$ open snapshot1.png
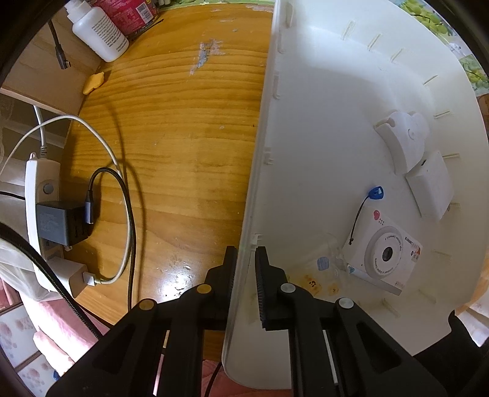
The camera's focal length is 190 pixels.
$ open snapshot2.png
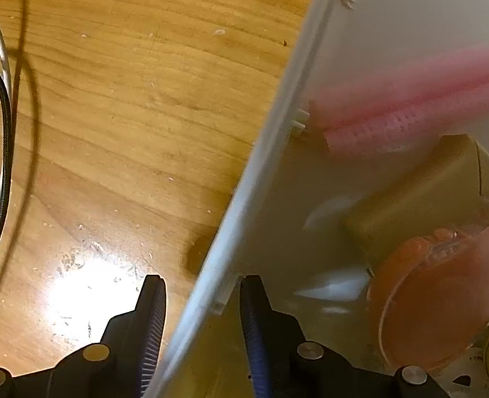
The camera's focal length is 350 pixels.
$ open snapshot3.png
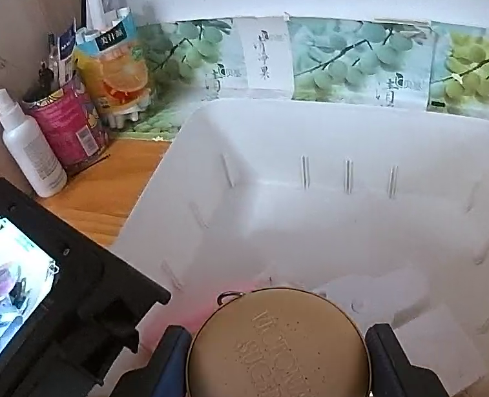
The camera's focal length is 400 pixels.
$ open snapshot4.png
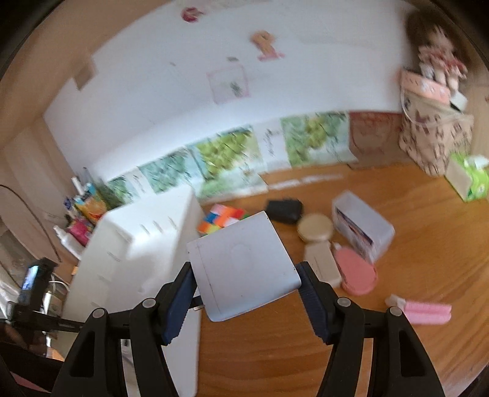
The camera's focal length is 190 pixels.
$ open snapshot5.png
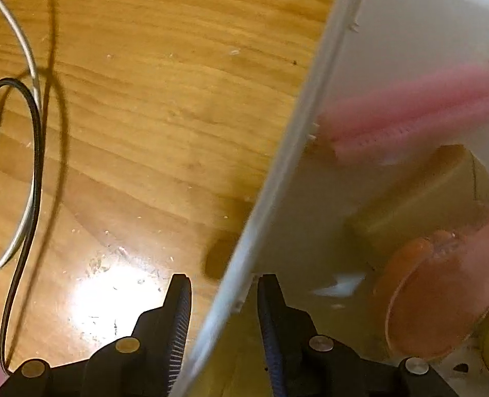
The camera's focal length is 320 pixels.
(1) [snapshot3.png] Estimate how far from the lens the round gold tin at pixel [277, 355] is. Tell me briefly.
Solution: Roughly 10.2 cm.
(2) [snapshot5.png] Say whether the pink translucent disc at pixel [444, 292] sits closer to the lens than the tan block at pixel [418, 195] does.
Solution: yep
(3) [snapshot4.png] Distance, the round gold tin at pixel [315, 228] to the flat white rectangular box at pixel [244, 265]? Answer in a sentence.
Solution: My estimate is 19.0 cm.
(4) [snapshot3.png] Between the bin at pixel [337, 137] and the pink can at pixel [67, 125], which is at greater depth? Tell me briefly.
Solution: The pink can, by depth.
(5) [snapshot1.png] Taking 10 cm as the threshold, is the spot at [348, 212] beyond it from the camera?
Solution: yep
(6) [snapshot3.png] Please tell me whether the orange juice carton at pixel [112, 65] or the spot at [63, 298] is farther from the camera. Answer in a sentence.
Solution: My answer is the orange juice carton at pixel [112, 65].
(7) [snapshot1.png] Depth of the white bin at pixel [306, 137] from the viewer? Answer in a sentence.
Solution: It's roughly 22.6 cm from the lens.
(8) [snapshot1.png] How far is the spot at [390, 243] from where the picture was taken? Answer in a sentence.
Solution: It's about 19.3 cm away.
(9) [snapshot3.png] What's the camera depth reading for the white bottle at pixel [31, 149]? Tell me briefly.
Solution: Approximately 38.6 cm.
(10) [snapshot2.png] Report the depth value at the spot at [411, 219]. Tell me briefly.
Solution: 19.2 cm, roughly.
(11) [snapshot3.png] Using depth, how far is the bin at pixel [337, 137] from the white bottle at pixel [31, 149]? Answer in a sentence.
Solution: I get 31.4 cm.
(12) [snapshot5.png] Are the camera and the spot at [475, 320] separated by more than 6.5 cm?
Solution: yep
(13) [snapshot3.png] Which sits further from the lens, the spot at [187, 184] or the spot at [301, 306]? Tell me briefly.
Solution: Farther: the spot at [187, 184]
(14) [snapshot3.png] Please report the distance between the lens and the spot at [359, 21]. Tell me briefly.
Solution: 37.7 cm.
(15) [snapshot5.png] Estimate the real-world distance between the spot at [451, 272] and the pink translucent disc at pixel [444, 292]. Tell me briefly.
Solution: 1.3 cm
